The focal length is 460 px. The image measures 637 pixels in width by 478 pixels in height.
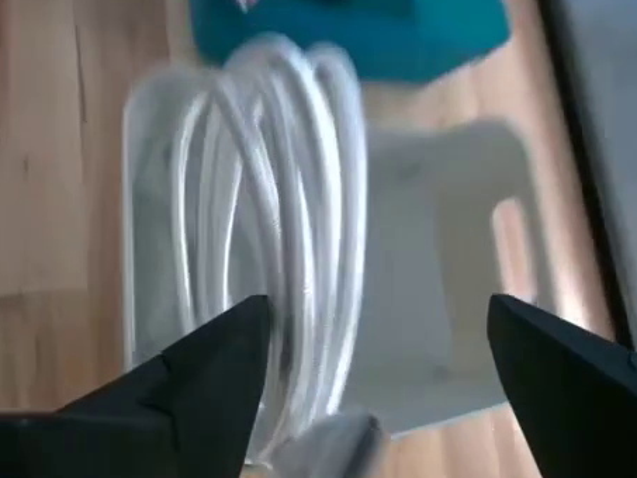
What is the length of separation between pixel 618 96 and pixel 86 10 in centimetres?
229.3

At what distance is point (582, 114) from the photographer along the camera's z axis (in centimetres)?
37.4

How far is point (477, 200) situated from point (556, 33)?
0.729 ft

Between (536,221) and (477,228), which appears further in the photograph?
(477,228)

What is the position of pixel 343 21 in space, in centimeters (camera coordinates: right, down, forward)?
(1.2, -10.3, 21.5)

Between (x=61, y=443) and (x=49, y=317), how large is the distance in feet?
0.61

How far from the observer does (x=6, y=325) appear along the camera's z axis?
0.637 feet

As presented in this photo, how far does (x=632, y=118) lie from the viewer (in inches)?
76.49

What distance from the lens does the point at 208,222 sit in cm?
13.8

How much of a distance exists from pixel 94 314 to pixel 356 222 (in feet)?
0.48

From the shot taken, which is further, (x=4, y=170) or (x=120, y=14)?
(x=120, y=14)

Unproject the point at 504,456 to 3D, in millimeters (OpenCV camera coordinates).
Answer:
(118, 138, 284)

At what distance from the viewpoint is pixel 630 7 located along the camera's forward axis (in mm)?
2123

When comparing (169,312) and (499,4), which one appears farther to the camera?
(499,4)

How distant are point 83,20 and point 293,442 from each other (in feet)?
0.75

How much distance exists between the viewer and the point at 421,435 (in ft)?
0.86

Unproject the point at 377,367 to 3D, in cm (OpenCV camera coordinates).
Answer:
(3.4, 7.3, 25.7)

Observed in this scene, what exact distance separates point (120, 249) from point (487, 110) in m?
0.28

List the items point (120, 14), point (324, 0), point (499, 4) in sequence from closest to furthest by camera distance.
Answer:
point (120, 14) → point (499, 4) → point (324, 0)

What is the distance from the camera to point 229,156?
132 millimetres

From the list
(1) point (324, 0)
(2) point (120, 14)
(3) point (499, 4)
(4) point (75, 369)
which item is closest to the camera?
(4) point (75, 369)

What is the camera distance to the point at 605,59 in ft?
6.42

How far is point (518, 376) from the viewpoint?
89 mm
